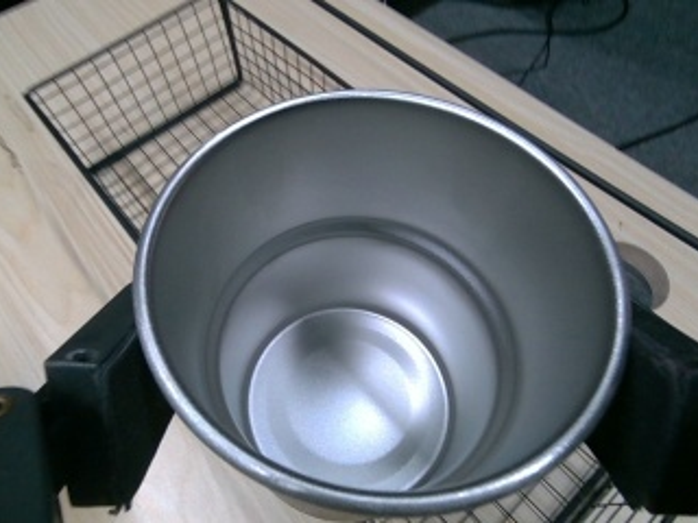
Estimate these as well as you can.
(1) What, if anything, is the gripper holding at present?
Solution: The gripper is holding a silver metal cup.
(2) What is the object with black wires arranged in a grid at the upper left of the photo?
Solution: It is a black wire basket.
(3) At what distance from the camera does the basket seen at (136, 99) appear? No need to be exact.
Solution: 0.38 m
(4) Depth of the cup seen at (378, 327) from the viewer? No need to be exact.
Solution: 0.13 m
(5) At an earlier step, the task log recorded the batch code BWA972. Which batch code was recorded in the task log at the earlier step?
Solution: The recorded batch code was BWA972.
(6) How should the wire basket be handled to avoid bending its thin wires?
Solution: Grasp its thicker frame gently.
